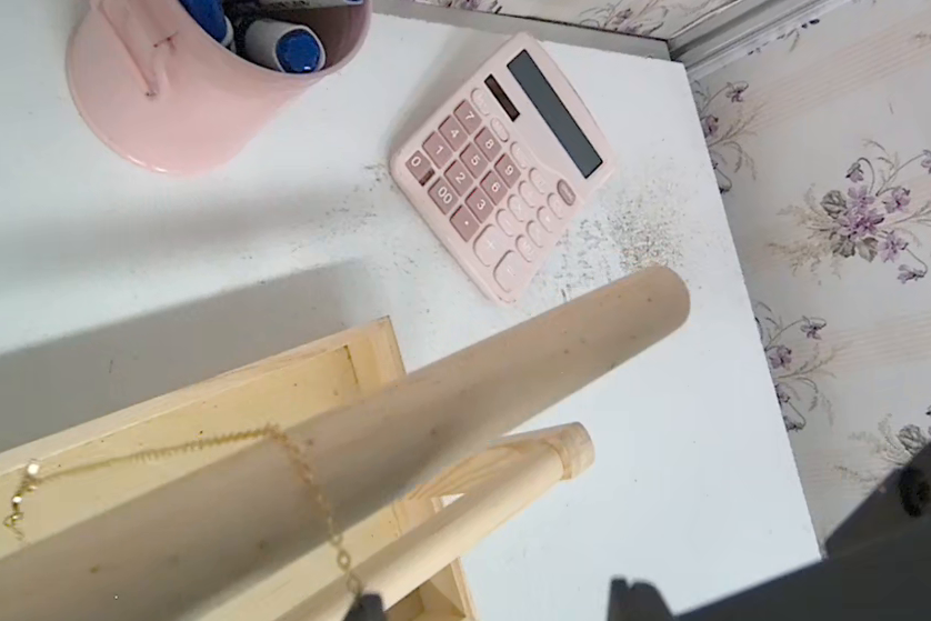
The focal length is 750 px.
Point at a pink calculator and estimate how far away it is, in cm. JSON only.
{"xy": [503, 164], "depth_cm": 49.8}
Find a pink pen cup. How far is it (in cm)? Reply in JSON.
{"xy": [178, 104], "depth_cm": 30.7}
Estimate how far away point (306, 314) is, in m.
0.394
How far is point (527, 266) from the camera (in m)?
0.494
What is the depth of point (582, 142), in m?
0.541
